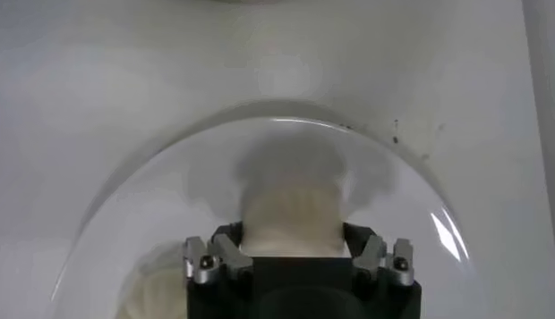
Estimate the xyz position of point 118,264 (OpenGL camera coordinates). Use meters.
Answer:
(-0.114, -0.075, -0.211)

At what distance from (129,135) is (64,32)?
0.101 m

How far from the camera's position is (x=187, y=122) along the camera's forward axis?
24.3 centimetres

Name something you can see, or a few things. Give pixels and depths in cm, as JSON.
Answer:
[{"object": "baozi", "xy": [292, 214], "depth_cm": 23.4}]

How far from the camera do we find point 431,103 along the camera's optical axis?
273 millimetres

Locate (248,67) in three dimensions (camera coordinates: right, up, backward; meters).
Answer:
(-0.025, 0.079, -0.256)

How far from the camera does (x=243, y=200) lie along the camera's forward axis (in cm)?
23.3

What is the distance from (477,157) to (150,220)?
287 millimetres

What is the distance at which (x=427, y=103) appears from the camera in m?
0.272

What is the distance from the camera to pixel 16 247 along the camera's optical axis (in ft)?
0.704

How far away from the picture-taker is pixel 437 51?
0.921 feet

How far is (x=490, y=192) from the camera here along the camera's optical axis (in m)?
0.268

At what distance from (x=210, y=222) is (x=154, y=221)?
4.1cm

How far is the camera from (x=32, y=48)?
0.237m

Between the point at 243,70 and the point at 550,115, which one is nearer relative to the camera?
the point at 243,70

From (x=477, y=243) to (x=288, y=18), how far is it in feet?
0.861

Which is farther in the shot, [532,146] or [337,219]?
[532,146]
